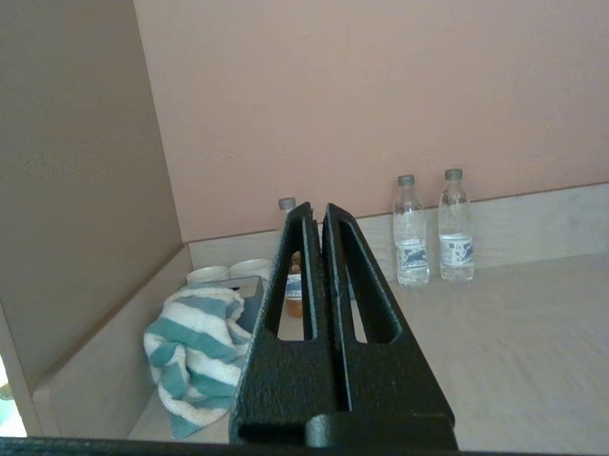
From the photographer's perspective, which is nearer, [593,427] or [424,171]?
[593,427]

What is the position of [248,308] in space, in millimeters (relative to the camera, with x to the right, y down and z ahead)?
(-94, 136, 690)

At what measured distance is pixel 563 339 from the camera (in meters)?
0.612

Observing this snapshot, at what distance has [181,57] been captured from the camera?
2.605 feet

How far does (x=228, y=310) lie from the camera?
0.622 metres

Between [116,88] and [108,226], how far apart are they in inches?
9.36

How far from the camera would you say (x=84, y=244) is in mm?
505

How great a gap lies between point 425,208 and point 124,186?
1.963 ft

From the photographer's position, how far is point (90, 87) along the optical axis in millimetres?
573

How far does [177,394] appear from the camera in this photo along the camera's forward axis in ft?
1.748

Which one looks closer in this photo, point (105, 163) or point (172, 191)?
point (105, 163)

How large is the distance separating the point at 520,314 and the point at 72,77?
76.1 centimetres

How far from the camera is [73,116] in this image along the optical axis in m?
0.519

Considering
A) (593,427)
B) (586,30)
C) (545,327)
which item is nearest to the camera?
(593,427)

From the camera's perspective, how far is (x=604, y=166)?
35.46 inches

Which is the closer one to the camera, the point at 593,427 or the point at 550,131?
the point at 593,427

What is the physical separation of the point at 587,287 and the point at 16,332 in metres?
0.867

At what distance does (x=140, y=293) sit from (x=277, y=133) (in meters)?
0.420

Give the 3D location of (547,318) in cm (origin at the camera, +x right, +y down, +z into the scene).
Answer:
(38.3, 14.4, 67.2)

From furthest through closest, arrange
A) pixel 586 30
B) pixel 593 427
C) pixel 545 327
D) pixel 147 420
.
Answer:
pixel 586 30 > pixel 545 327 > pixel 147 420 > pixel 593 427

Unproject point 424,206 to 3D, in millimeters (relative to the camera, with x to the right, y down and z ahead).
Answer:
(254, -45, 897)

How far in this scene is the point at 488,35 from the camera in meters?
0.820

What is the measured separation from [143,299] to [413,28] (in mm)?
699
